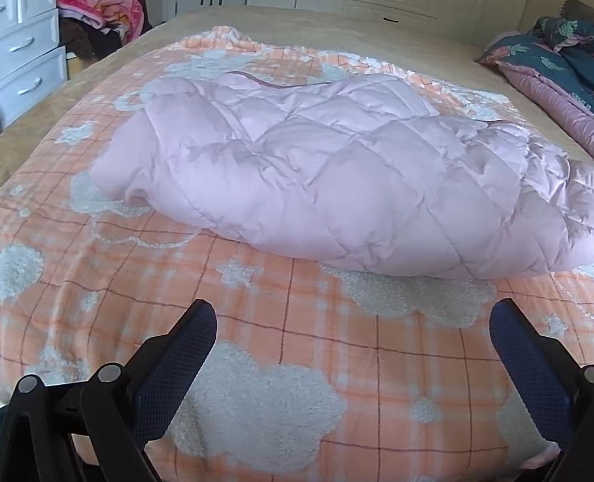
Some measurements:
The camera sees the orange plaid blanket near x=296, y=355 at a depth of 247 mm.
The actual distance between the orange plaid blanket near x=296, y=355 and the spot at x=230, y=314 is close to 61 mm.
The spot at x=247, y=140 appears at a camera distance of 279 mm.
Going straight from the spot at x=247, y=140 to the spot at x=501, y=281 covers 294 mm.
